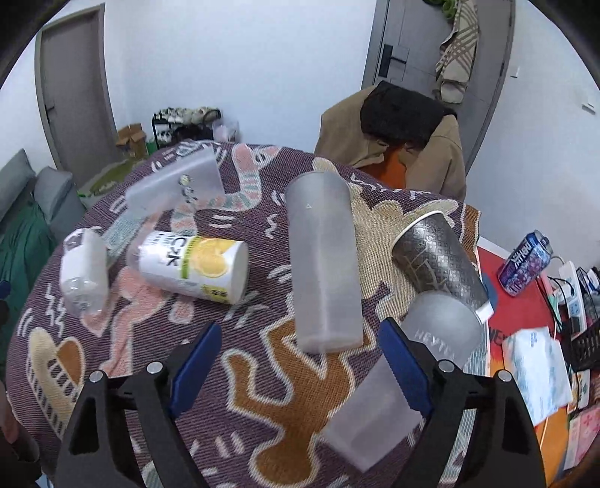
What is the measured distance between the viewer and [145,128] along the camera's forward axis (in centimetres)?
173.6

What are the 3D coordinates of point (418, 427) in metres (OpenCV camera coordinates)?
(0.117, 0.168, 0.158)

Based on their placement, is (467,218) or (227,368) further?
(467,218)

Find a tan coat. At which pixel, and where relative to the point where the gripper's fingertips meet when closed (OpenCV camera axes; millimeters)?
[442,161], offset (420, -319, 414)

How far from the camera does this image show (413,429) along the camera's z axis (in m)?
0.16

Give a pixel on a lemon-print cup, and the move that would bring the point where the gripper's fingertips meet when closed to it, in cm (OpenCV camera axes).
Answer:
[191, 264], offset (-9.8, -3.0, 6.2)

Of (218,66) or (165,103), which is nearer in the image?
(218,66)

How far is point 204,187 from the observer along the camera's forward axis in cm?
29.2

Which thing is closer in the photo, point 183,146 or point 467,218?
point 467,218

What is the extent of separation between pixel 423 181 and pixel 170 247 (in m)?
0.69

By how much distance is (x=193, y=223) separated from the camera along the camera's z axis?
30.5 cm

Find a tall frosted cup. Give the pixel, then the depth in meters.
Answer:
(322, 262), 0.208 meters

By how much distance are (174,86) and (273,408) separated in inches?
87.93

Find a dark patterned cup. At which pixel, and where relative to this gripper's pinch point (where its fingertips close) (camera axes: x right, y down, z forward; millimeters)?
[437,258], offset (144, -35, 84)

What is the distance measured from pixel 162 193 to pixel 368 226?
0.31m

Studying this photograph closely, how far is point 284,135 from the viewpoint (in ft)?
5.10

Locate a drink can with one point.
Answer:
(525, 266)

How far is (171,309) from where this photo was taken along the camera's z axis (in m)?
0.22

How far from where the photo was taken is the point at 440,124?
54.0 cm

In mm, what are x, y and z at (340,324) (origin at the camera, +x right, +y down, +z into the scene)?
(33, 54, 177)

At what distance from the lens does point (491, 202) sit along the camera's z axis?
0.98 metres

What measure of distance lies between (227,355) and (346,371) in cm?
11.5
